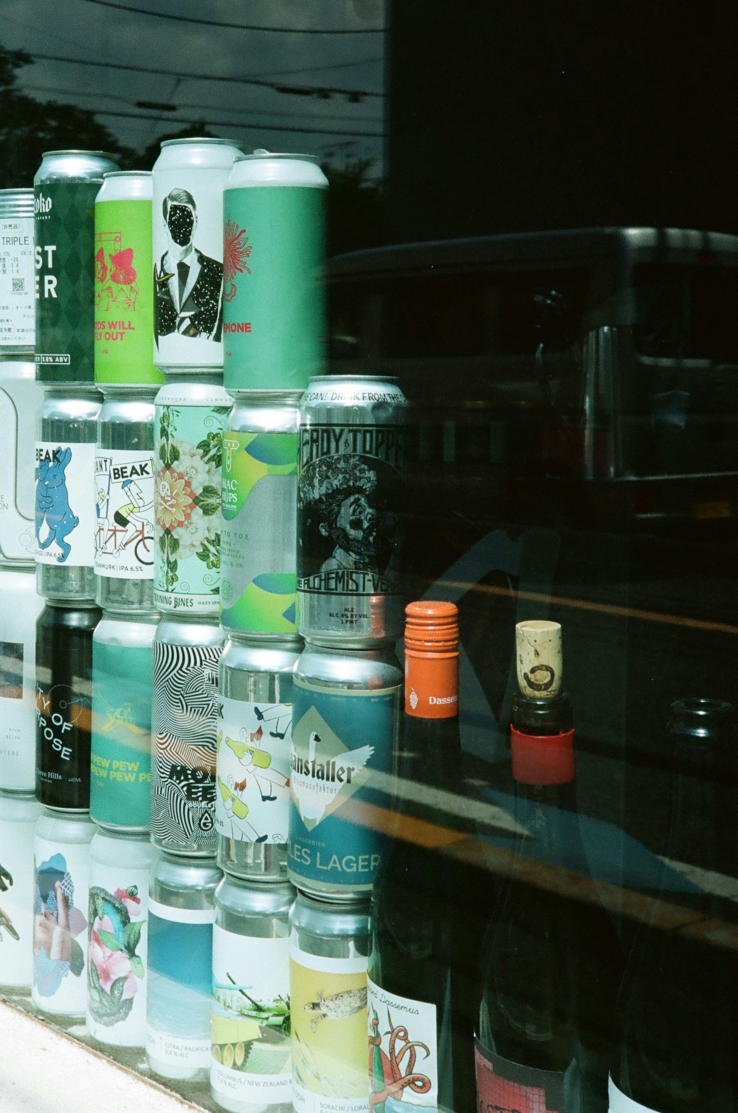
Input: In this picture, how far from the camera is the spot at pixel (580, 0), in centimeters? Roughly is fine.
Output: 102
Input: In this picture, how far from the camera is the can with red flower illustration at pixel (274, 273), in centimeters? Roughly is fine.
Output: 106
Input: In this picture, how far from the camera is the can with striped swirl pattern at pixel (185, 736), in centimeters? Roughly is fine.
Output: 115
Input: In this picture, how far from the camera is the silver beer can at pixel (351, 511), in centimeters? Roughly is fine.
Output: 103
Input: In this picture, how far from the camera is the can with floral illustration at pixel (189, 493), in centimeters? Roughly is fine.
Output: 113
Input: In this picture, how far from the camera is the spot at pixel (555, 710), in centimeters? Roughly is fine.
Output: 96
